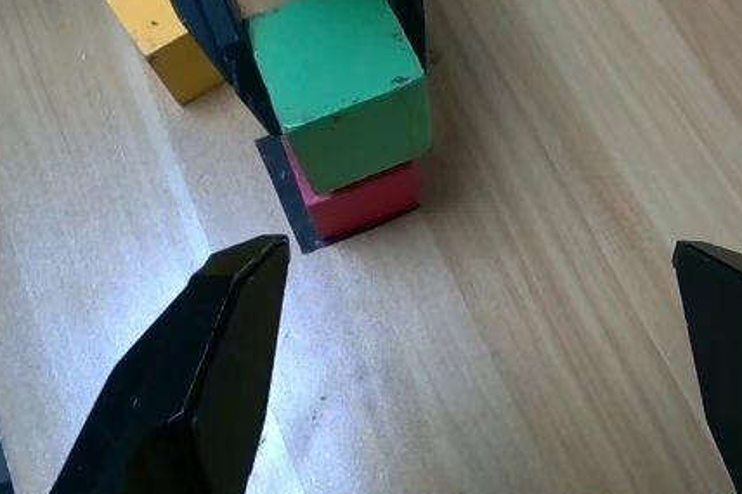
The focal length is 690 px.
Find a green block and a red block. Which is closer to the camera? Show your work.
Green block: pixel (342, 73), depth ≈ 18.3 cm
Red block: pixel (347, 210), depth ≈ 24.5 cm
Depths: 18.3 < 24.5
Closer: green block
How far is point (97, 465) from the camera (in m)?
0.073
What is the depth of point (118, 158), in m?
0.274
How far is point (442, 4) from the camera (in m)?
0.302
